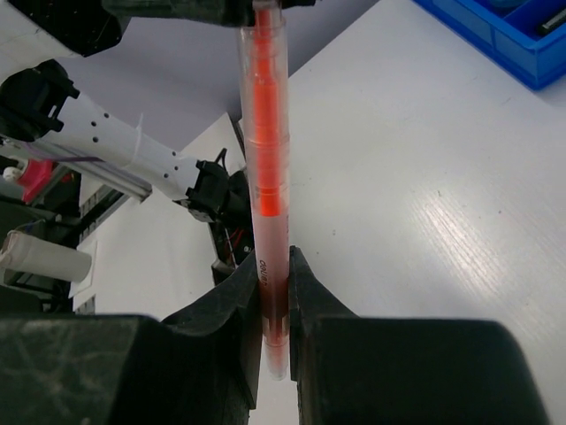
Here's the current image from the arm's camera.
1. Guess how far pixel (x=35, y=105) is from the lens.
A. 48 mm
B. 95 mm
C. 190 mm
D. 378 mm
D
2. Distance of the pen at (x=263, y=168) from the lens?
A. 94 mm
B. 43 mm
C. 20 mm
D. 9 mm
A
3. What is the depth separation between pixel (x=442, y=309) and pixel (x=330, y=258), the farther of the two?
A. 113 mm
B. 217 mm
A
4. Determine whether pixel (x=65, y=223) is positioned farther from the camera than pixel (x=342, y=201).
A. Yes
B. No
A
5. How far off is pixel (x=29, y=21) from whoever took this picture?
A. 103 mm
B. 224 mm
B
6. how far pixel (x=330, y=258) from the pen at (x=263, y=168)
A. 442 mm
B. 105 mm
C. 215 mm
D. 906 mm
A
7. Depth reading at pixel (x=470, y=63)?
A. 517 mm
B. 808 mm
A
